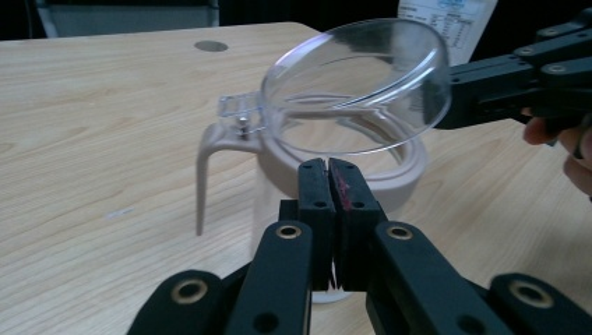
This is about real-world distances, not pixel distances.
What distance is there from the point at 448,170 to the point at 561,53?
179 mm

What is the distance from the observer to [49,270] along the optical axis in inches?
6.51

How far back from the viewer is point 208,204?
21.9 cm

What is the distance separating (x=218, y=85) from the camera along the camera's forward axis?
0.364 metres

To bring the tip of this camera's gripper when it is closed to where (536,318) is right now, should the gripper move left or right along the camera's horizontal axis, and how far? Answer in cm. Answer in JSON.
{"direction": "right", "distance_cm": 2.8}

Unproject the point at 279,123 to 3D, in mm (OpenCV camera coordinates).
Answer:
(-7, -18, 121)

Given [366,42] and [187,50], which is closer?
[366,42]

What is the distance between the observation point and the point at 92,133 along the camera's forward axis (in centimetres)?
26.0

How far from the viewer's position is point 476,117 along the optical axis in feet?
0.437

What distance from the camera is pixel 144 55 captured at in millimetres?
399

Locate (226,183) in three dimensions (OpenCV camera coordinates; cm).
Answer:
(-5.4, 1.2, 23.8)

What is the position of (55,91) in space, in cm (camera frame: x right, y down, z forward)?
(-24.2, -7.7, 30.1)

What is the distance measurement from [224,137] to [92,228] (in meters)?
0.124

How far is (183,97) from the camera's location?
1.083ft

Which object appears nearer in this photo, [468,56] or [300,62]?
[300,62]

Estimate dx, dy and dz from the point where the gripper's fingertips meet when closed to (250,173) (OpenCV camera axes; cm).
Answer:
(-4.7, -0.3, 13.7)

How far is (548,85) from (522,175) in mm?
238

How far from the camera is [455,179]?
0.944ft

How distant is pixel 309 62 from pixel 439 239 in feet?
0.559

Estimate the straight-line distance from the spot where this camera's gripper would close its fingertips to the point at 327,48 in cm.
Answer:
6.2

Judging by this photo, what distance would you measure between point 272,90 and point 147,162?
166 mm

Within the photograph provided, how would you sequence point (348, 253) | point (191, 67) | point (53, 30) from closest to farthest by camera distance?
point (348, 253) → point (191, 67) → point (53, 30)

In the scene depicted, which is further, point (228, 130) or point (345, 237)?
point (228, 130)

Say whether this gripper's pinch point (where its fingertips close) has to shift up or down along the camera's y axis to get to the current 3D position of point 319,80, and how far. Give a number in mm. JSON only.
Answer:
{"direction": "up", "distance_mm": 44}

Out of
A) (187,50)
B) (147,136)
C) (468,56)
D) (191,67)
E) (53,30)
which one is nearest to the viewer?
(147,136)

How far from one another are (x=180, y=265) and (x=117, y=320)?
4.0cm

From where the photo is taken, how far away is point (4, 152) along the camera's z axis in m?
0.228
